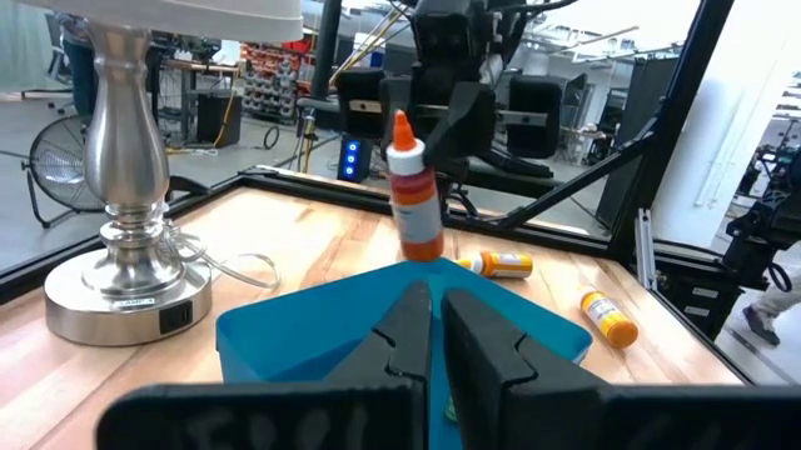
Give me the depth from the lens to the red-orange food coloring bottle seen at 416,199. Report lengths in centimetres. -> 25.6
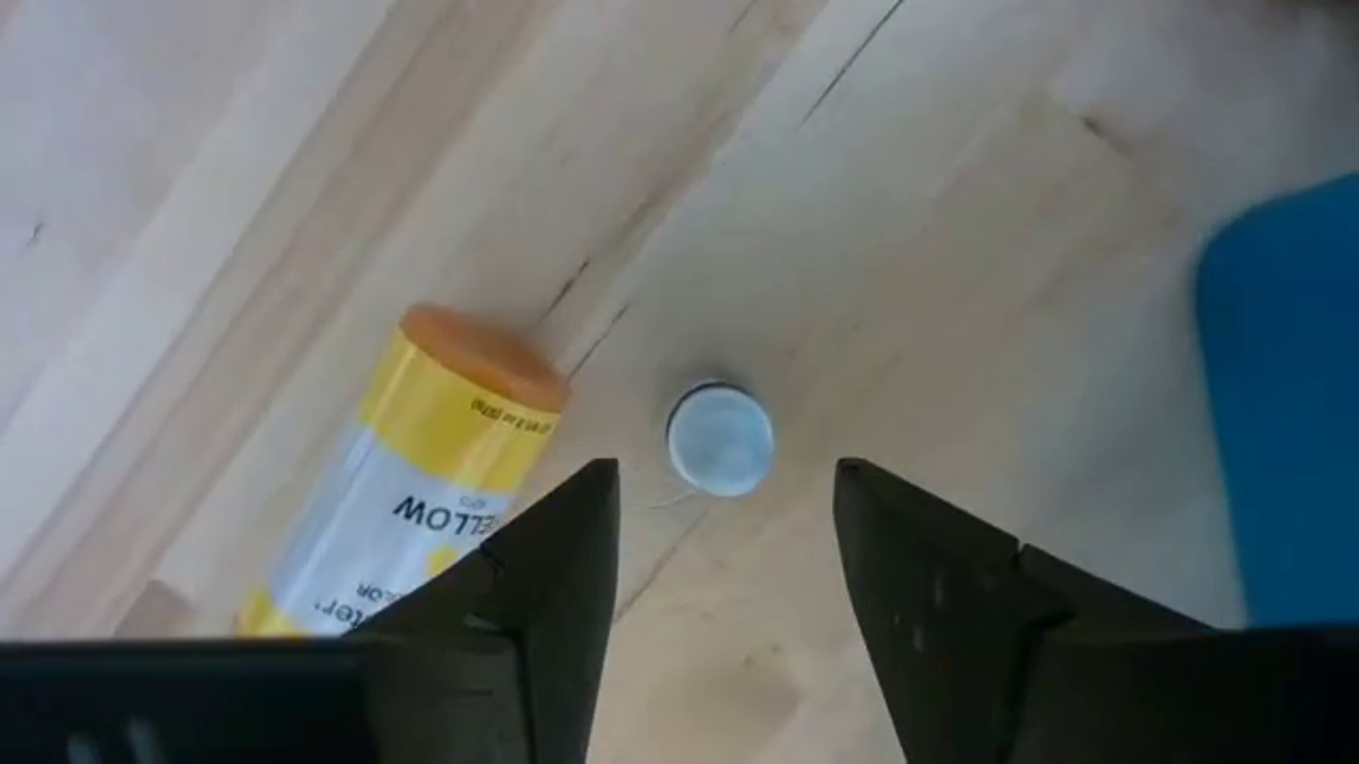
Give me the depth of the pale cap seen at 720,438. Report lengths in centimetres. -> 12.9
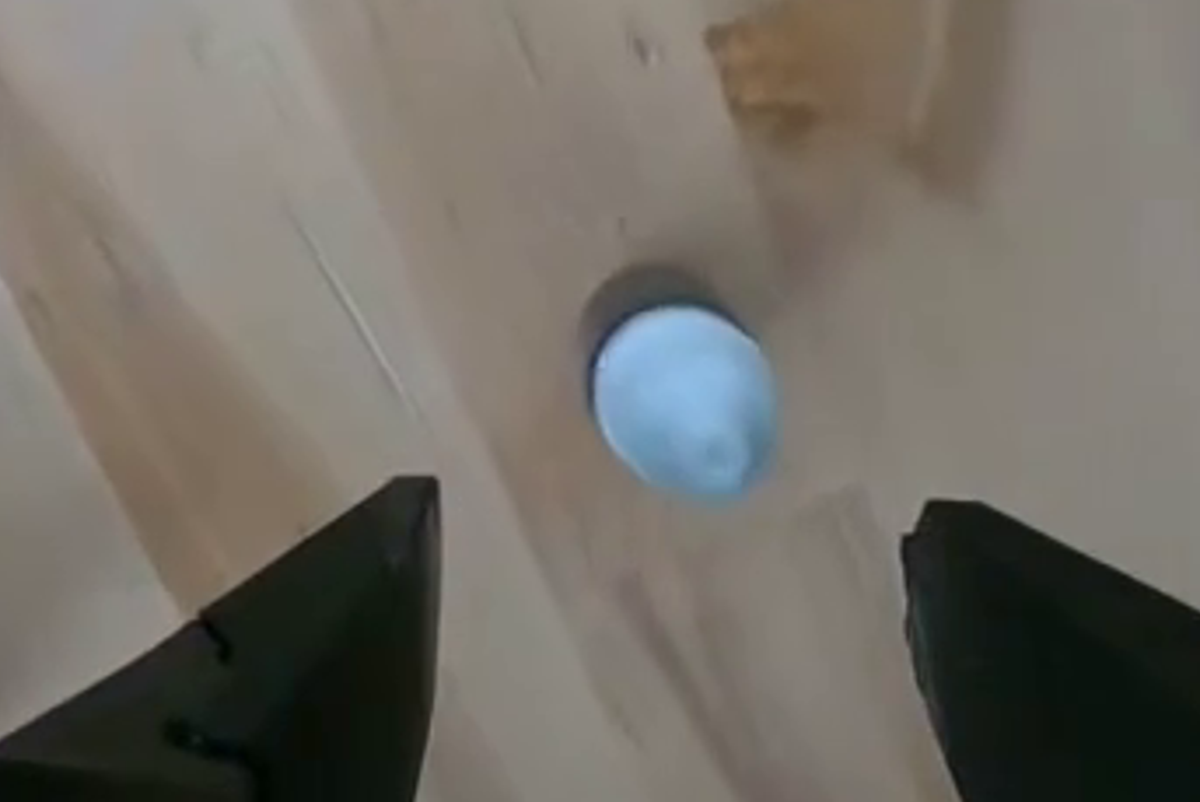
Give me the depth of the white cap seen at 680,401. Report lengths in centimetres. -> 11.0
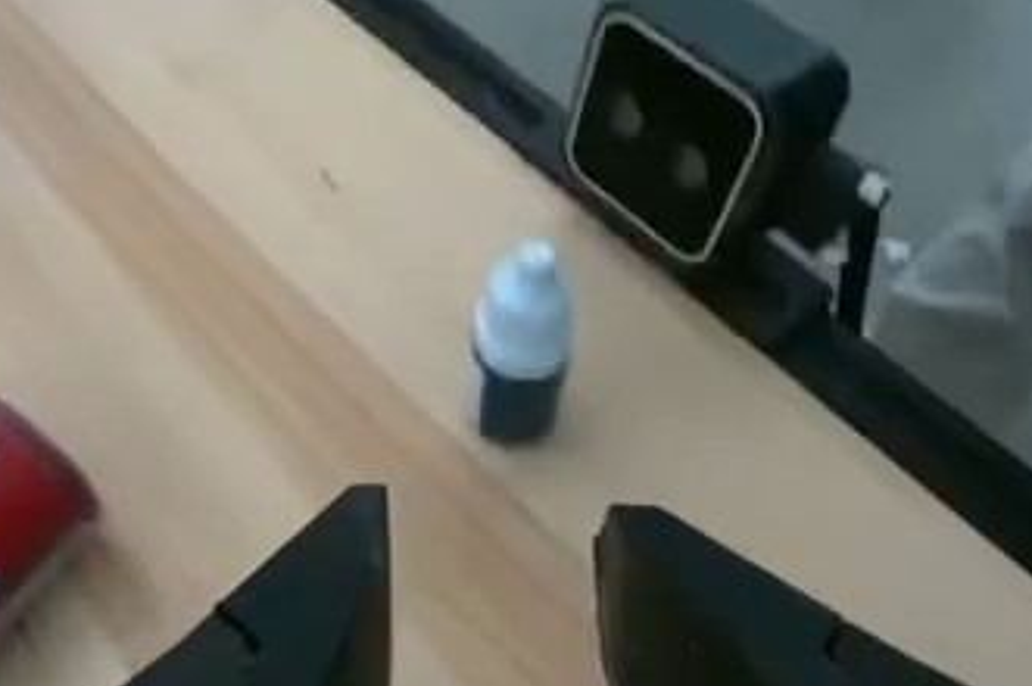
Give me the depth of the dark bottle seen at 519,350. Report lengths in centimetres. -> 17.8
